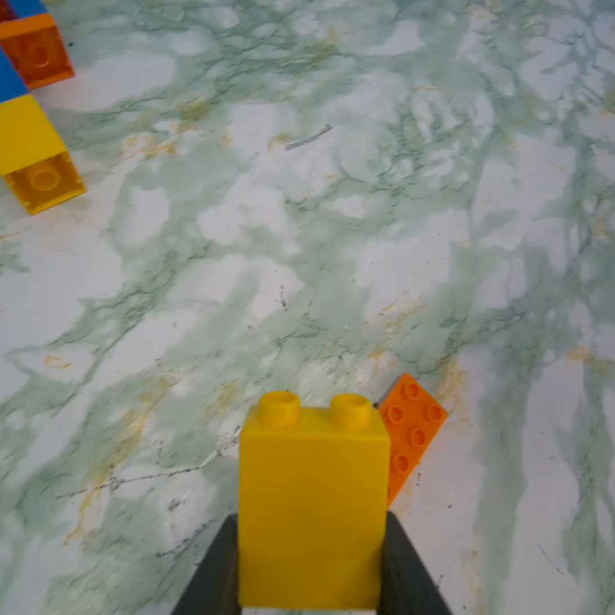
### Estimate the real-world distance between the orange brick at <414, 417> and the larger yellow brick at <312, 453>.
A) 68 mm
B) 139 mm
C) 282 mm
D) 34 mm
B

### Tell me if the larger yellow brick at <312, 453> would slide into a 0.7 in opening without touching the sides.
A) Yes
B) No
B

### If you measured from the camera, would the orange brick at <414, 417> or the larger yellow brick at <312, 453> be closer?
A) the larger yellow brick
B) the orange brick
A

